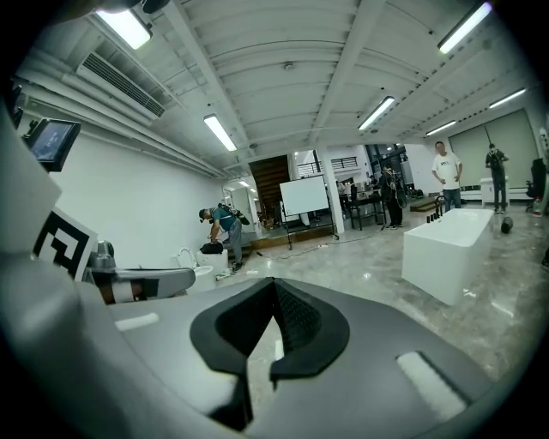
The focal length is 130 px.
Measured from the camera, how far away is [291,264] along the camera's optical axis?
2.245 metres

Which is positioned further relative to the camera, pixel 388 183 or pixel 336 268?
pixel 388 183

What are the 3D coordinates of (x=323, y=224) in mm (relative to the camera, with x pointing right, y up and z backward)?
(1400, -294, -3609)

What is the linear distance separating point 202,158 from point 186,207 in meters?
1.389

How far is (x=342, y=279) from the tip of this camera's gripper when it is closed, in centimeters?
176.9

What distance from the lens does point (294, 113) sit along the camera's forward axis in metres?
2.142

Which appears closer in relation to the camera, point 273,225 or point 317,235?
point 317,235

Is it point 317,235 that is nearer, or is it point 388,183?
point 388,183

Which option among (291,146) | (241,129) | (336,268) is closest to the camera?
(336,268)

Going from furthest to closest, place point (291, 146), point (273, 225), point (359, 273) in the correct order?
point (273, 225), point (291, 146), point (359, 273)

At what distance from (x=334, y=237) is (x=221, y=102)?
3585 mm

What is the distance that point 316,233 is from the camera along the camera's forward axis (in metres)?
3.451

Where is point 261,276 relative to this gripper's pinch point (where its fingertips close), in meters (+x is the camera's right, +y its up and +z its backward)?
(-0.227, -0.979, -1.901)

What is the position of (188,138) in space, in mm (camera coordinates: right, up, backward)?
(-1720, 1495, -2063)

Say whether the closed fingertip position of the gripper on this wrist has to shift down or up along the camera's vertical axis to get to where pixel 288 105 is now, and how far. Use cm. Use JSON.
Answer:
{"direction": "up", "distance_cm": 197.4}

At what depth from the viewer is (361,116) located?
7.415 feet

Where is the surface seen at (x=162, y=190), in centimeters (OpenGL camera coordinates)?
(-202.1, 41.8, -187.2)

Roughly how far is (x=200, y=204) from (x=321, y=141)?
147.50 inches

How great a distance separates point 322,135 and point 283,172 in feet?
6.066

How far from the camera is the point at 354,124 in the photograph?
2.619 m

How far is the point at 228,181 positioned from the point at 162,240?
310.7 cm

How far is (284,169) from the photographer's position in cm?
438.4

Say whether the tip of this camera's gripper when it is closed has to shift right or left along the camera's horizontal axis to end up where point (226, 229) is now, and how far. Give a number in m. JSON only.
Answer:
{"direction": "left", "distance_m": 0.972}

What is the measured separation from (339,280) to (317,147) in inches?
131.80

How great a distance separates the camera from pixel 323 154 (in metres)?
3.352

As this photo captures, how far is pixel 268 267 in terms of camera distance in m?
2.283

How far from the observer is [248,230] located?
16.156 ft
